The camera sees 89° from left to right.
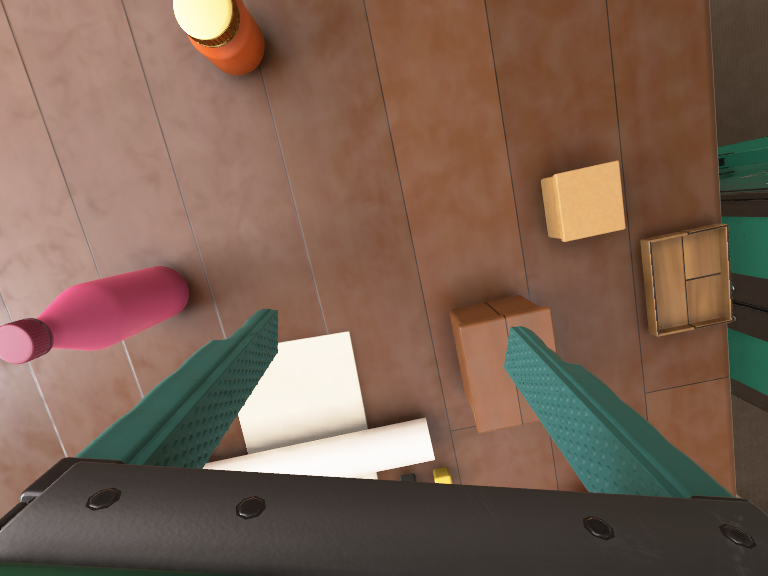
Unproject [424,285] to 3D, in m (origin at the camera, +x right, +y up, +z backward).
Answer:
(0.054, 0.003, -0.526)

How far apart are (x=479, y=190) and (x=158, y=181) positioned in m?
0.41

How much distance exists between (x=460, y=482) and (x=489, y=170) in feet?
1.47

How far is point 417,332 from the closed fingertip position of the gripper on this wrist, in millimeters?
336

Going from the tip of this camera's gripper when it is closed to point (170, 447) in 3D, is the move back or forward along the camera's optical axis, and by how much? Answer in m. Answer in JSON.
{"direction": "back", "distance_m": 0.108}

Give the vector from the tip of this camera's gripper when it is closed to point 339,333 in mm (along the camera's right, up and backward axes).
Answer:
(-66, -35, -330)

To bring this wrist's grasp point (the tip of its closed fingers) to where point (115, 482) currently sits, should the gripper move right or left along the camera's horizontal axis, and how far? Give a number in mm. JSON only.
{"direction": "left", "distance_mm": 51}

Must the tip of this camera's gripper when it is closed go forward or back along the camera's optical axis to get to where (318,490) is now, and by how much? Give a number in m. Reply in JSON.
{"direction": "back", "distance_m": 0.137}

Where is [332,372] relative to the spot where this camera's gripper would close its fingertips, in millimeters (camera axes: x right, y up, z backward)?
(-77, -91, -340)

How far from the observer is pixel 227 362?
140mm

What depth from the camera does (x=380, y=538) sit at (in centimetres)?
6.1

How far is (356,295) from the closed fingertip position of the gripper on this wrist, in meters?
0.33

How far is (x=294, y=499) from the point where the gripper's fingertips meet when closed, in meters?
0.14

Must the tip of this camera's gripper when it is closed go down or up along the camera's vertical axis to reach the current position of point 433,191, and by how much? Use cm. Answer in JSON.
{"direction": "up", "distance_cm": 15.1}

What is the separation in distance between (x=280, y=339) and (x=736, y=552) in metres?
0.52

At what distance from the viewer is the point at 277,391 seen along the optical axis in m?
0.55

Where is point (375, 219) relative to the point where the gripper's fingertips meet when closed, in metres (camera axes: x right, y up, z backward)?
(-0.016, 0.116, -0.304)

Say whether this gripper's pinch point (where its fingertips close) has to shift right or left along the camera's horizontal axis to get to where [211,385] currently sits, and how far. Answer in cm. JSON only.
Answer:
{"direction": "left", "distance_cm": 5.9}

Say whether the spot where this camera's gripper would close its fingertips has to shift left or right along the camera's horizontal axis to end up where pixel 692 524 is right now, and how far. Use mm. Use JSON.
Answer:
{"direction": "right", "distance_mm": 49}

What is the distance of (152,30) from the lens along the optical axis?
0.47 m
